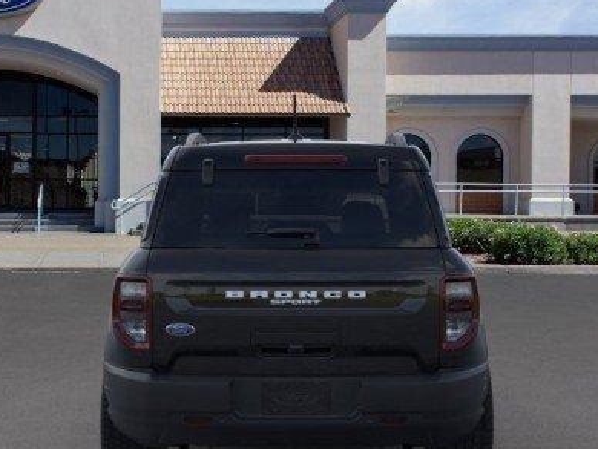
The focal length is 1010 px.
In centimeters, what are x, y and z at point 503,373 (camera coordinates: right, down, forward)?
(172, 125, 848)

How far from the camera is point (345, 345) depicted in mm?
4599

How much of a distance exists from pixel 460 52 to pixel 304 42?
5.49m

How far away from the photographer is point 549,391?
25.6 feet

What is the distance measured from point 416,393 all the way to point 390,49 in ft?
94.1

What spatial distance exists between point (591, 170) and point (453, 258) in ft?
111

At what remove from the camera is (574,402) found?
743 cm

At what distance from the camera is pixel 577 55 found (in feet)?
109

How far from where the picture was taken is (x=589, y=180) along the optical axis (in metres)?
36.9

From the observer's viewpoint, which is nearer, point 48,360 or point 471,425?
point 471,425

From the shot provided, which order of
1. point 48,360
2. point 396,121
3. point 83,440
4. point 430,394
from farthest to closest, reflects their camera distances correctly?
point 396,121 → point 48,360 → point 83,440 → point 430,394

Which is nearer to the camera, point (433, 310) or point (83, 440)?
point (433, 310)

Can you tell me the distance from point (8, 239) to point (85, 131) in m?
7.95

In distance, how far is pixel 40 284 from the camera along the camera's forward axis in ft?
51.5

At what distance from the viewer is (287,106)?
29.6m

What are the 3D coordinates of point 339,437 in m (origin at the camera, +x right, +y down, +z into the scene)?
(0.18, 0.97, 4.58)

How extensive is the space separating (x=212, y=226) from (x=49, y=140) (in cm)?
2727

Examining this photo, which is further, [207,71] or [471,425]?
[207,71]

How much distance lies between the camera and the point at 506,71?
33.0 meters

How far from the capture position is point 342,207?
16.7 feet

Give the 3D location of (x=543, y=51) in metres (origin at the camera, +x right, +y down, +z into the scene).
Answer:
(8.01, -5.68, 33.01)

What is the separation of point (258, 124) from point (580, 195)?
12.6 meters

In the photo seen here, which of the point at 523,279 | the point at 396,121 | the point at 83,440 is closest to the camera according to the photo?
the point at 83,440
